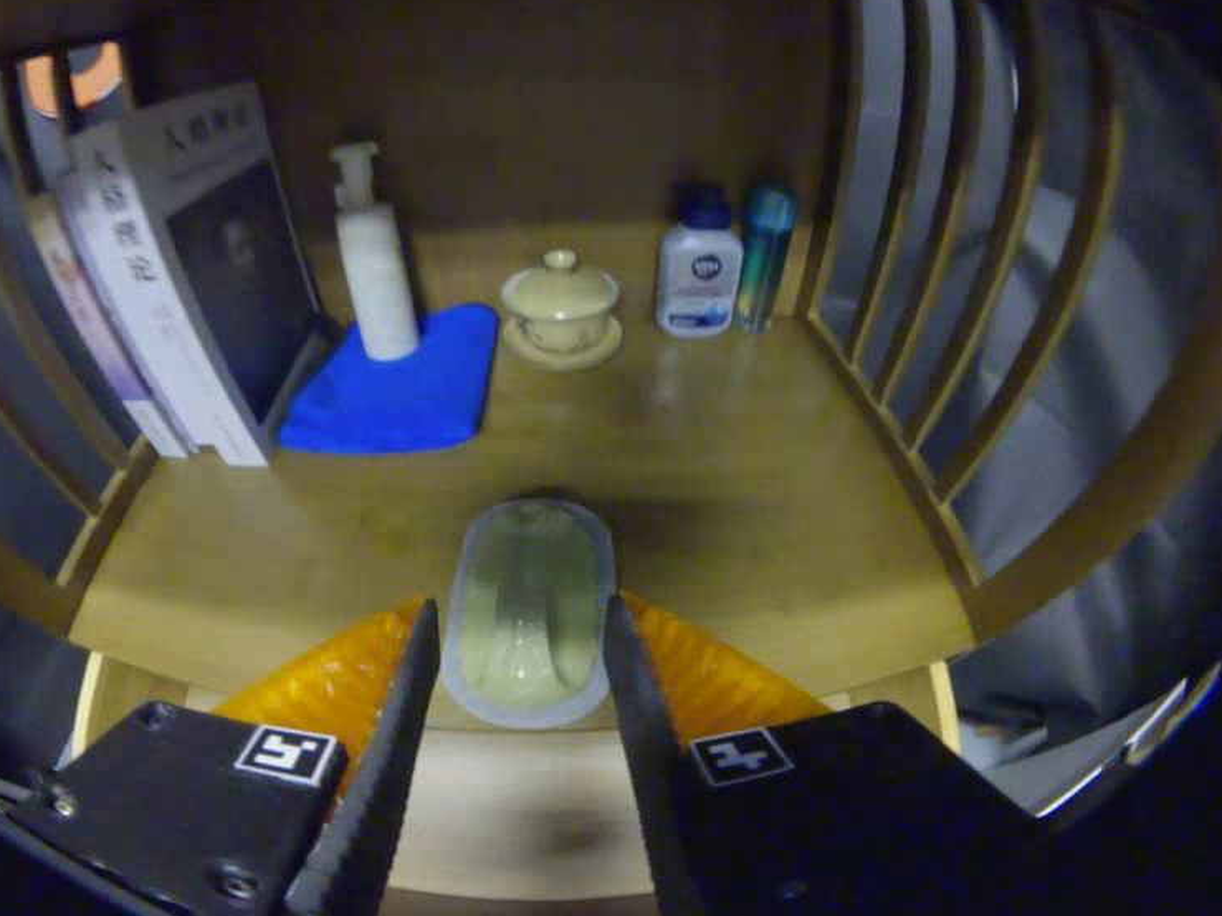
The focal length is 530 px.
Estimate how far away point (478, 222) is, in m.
0.374
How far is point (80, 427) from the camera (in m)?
0.254
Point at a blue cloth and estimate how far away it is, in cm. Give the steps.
Location: (397, 405)
Edges: (300, 393), (489, 372)
Size in the image = √((489 − 300)² + (393 − 372)²) = 190 px
Real size ≈ 13.2 cm
Depth = focal length × real size ÷ size in the image = 530 × 13.2 ÷ 190 = 36.8 cm
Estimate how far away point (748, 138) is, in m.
0.320
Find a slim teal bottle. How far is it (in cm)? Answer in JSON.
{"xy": [773, 207], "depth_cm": 33.3}
